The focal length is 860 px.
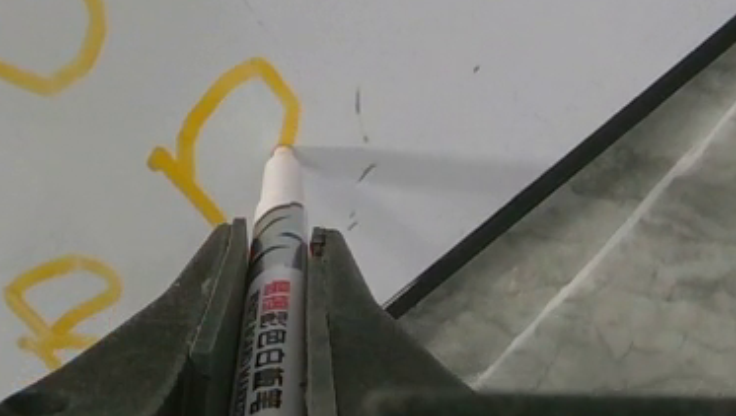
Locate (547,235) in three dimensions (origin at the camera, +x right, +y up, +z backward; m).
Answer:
(0.046, -0.007, -0.226)

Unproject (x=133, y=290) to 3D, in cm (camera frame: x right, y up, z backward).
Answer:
(-5.3, -1.8, -19.2)

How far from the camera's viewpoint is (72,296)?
0.19 m

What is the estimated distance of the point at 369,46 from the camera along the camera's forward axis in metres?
0.18

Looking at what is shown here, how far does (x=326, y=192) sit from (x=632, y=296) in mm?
83

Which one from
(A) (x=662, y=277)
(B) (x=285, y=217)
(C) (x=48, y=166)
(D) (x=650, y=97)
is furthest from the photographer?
(A) (x=662, y=277)

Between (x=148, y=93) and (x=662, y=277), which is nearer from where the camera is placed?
(x=148, y=93)

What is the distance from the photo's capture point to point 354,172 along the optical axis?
0.19 meters

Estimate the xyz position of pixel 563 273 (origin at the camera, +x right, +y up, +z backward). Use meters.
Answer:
(0.049, -0.016, -0.223)

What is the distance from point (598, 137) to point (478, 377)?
0.231 ft

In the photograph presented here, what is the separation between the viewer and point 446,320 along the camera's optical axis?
0.23 meters

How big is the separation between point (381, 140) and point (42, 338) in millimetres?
89

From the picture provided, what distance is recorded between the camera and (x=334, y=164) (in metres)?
0.19

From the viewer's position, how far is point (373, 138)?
18.8cm

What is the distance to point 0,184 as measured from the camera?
17.0 cm

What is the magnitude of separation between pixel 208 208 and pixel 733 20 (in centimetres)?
12.2

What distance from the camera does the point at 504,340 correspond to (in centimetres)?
22.5

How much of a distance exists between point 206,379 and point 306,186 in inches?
3.95

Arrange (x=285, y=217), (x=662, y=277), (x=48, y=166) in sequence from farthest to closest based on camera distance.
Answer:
(x=662, y=277), (x=48, y=166), (x=285, y=217)

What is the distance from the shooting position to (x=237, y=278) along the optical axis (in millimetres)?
122

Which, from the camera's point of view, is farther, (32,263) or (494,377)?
(494,377)

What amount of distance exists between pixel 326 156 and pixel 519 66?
0.05 m

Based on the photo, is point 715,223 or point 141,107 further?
point 715,223
